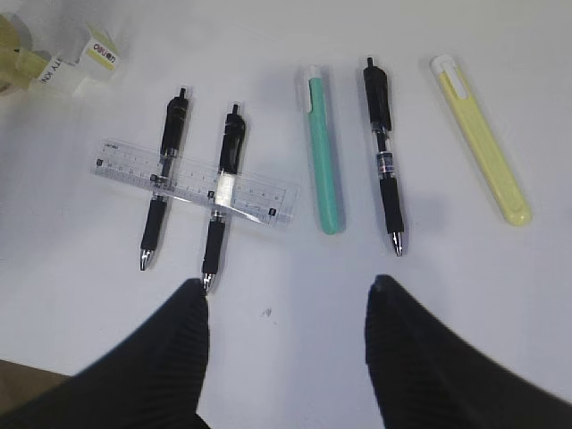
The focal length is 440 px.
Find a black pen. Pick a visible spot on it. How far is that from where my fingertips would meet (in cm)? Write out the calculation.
Where the fingertips would meet: pixel (283, 290), depth ≈ 12.1 cm
Black pen: pixel (374, 76), depth ≈ 32.0 cm
Ahead = object depth - fingertip depth = 32.0 - 12.1 = 19.9 cm
Right of the fingertips ≈ 6.4 cm
Down from the fingertips ≈ -11.4 cm
Total distance = sqrt(ahead^2 + right^2 + down^2) = sqrt(19.9^2 + 6.4^2 + (-11.4)^2) = 23.8 cm
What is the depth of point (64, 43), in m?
0.397
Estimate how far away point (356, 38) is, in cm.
33.8
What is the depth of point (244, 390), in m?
0.310
